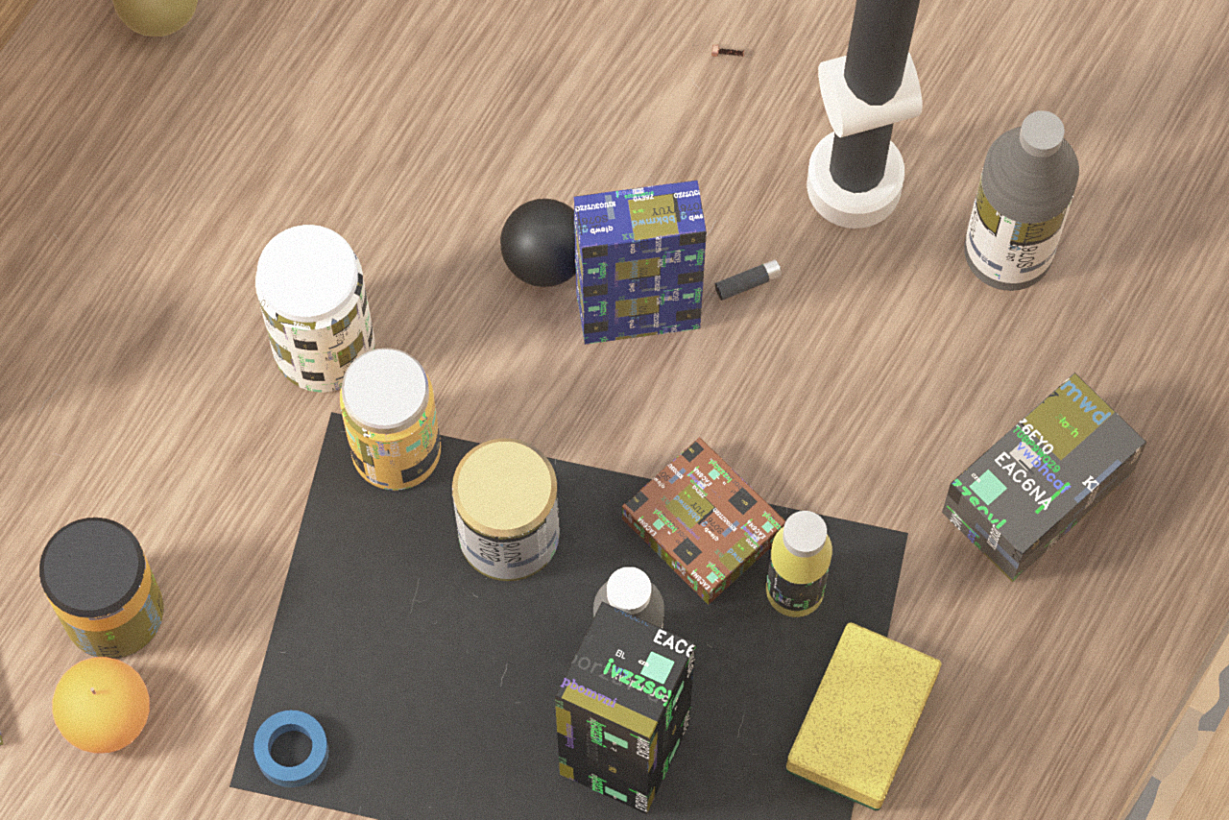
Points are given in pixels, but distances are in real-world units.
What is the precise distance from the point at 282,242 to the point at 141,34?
294mm

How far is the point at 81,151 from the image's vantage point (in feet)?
8.180

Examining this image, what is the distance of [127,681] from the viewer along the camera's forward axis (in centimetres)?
228.5

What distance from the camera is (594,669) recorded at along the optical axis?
212.9cm

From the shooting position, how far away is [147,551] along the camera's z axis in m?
2.378

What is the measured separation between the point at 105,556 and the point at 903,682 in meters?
0.573

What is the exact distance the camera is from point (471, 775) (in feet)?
7.599

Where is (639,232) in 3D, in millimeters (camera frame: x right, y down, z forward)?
(18, -125, 2271)

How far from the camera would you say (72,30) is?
8.302ft

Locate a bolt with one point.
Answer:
[726, 51]

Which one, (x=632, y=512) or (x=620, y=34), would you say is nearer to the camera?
(x=632, y=512)

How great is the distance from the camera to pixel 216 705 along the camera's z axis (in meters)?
2.336

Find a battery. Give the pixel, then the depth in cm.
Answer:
(748, 279), 244.0 cm

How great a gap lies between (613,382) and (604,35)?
292mm

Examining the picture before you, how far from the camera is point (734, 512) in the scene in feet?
7.727

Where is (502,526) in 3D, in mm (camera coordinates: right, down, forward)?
(-79, 82, 2267)

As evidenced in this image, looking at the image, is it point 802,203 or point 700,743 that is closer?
point 700,743

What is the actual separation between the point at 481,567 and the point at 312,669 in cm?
14.3
